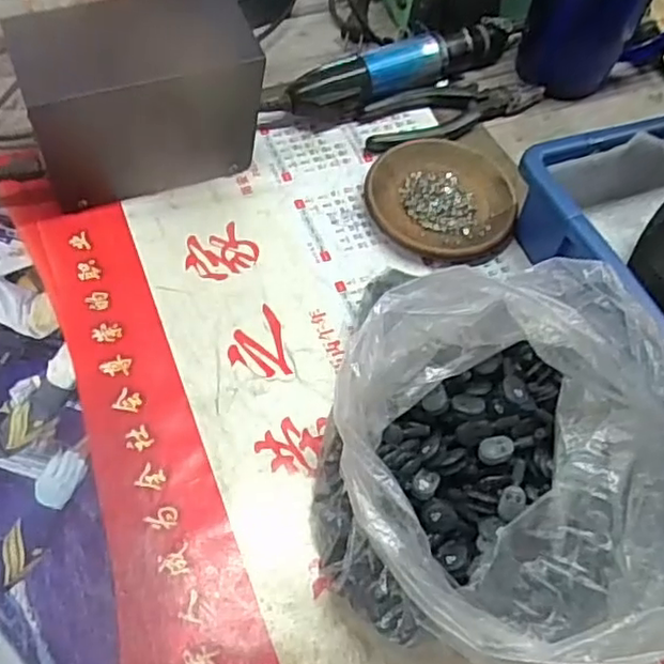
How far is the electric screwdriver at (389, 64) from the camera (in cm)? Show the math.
Edge pixels: (261, 111), (508, 23)
True size across the view ~ 22.5 cm
Size in pixels = sqrt((508 - 261)**2 + (111 - 23)**2) = 262 px
Focal length ~ 680 px
Distance = focal length * true size / size in pixels = 680 * 22.5 / 262 = 58.4 cm
